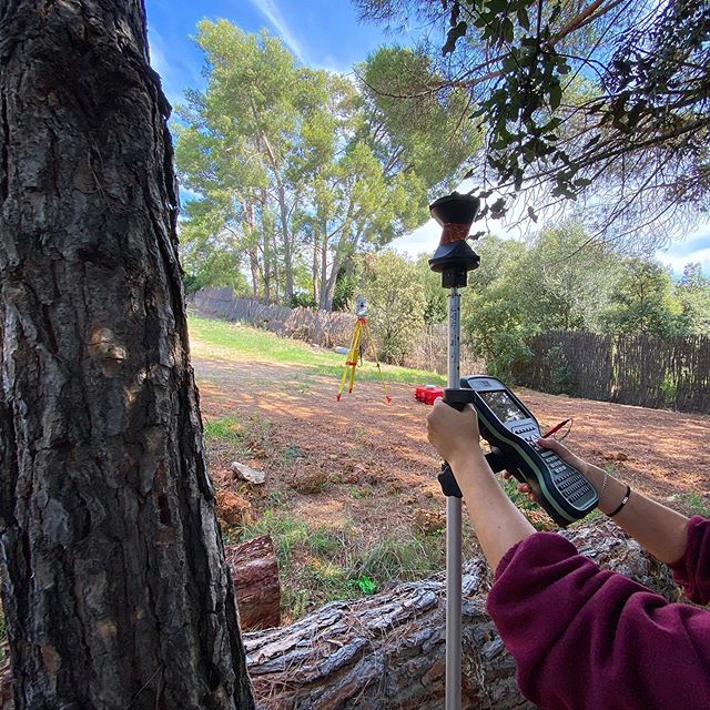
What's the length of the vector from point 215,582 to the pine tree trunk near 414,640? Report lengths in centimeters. 76.9 centimeters
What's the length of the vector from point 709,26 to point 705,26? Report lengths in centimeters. 1.7 centimeters
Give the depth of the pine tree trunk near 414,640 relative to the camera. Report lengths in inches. 62.8 inches
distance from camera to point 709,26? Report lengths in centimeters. 193.1 centimeters
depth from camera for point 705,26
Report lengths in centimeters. 194.4 centimeters
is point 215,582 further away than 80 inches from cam no
